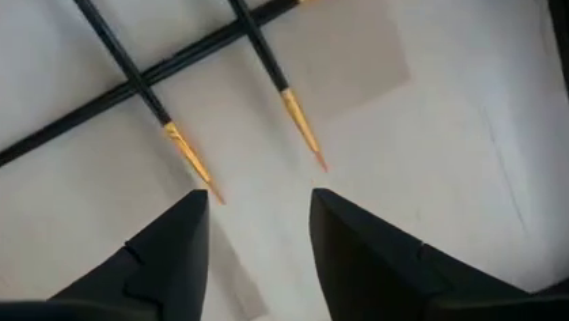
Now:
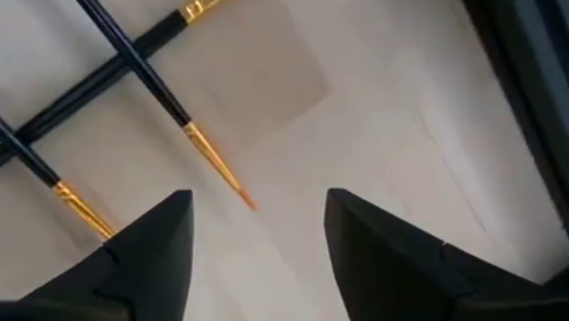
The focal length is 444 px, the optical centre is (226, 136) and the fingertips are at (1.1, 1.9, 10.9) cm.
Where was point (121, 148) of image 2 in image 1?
[224, 102]
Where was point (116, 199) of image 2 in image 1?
[212, 145]
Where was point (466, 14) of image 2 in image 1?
[551, 28]
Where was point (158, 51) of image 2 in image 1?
[270, 22]
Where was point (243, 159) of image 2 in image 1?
[324, 128]
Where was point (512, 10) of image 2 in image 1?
out of view
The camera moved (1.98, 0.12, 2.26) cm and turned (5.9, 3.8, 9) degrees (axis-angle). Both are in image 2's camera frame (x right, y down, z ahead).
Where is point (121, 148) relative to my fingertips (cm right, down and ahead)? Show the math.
Same point in image 1: (224, 102)
Lens distortion: small
Without the rotation = (224, 102) rotated by (-5.9, -3.8, -9) degrees = (193, 151)
Parallax in x = 193 - 121 = 72 px
Pixels from centre = 193 - 226 = -33 px
Depth = (focal length × move right - pixels from centre × move ahead) / parallax = (444 × 1.98 - (-33) × 2.26) / 72 = (879.12 - (-74.58)) / 72 = 953.7 / 72 = 13.2 cm
Right of the camera = (x - centre x) × depth / focal length = (121 - 226) × 13.2 / 444 = -3.1 cm
Down from the camera = (y - centre y) × depth / focal length = (148 - 136) × 13.2 / 444 = 0.4 cm
From the fingertips = (right, down, depth) - fingertips = (-3.1, 0.4, 13.2) - (1.1, 1.9, 10.9) = (-4.2, -1.5, 2.3) cm
Between the fingers? no
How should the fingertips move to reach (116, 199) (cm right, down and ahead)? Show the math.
Same point in image 1: (212, 145)
Lens distortion: small
Without the rotation = (212, 145) rotated by (-5.9, -3.8, -9) degrees = (188, 195)
Parallax in x = 188 - 116 = 72 px
Pixels from centre = 188 - 226 = -38 px
Depth = (focal length × move right - pixels from centre × move ahead) / parallax = (444 × 1.98 - (-38) × 2.26) / 72 = (879.12 - (-85.88)) / 72 = 965 / 72 = 13.4 cm
Right of the camera = (x - centre x) × depth / focal length = (116 - 226) × 13.4 / 444 = -3.3 cm
Down from the camera = (y - centre y) × depth / focal length = (199 - 136) × 13.4 / 444 = 1.9 cm
From the fingertips = (right, down, depth) - fingertips = (-3.3, 1.9, 13.4) - (1.1, 1.9, 10.9) = (-4.4, 0.0, 2.5) cm
Between the fingers? no
